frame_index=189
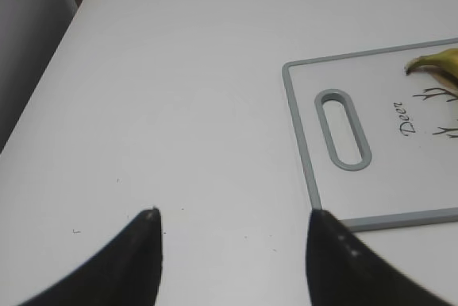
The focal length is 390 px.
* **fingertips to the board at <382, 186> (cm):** 29.0
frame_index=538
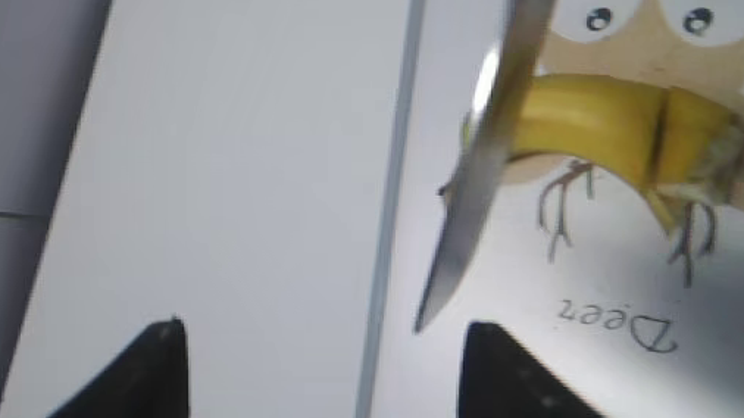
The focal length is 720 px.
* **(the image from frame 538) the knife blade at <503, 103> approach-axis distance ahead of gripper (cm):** 20.6
